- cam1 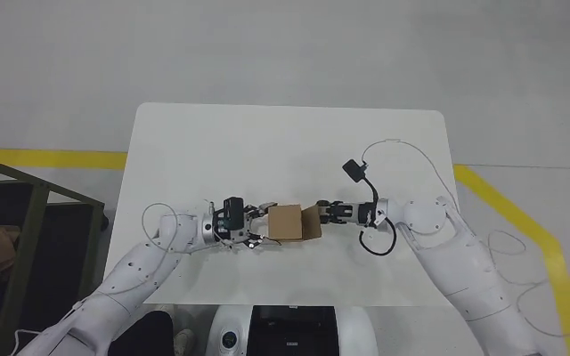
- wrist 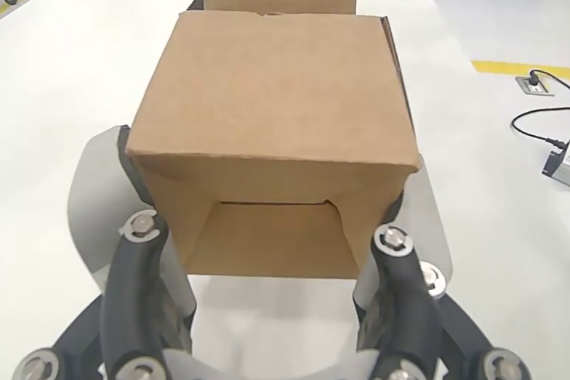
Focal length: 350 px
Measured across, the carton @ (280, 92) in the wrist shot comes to 0.078 meters.
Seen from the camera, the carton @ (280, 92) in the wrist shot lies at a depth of 0.105 meters.
